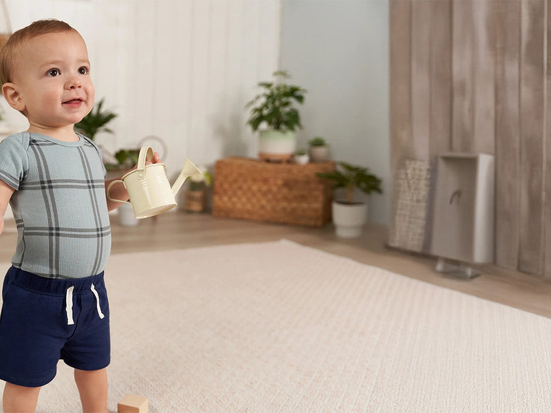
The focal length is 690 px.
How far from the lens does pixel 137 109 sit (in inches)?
158

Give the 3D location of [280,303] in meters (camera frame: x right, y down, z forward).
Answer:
(0.02, 0.29, 2.06)

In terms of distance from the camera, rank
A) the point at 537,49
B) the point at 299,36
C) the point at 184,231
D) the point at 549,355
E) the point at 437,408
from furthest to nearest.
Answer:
the point at 299,36 > the point at 184,231 > the point at 537,49 > the point at 549,355 > the point at 437,408

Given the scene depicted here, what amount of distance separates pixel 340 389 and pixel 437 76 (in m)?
1.62

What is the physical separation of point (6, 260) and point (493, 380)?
6.11ft

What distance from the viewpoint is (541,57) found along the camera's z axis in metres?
2.28

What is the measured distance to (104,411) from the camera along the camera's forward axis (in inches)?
47.1

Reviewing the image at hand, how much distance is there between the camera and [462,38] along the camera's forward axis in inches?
101

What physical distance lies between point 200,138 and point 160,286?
217cm

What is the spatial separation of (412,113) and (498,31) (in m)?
0.50

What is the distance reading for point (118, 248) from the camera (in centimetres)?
295

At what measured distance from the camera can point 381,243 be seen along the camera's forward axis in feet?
10.4

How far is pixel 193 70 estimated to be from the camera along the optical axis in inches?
166

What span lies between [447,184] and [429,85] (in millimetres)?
408

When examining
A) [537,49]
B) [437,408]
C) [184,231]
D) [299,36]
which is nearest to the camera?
[437,408]

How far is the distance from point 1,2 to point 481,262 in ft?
8.42

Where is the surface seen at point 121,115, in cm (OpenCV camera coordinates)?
(-88, -52, 395)

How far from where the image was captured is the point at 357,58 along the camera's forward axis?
12.3 ft

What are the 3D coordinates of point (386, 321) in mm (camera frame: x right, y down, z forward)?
(302, 312, 1882)

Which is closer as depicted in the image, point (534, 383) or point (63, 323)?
point (63, 323)

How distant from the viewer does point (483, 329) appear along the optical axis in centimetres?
181

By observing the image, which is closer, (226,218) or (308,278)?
(308,278)

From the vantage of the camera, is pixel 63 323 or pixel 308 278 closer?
pixel 63 323
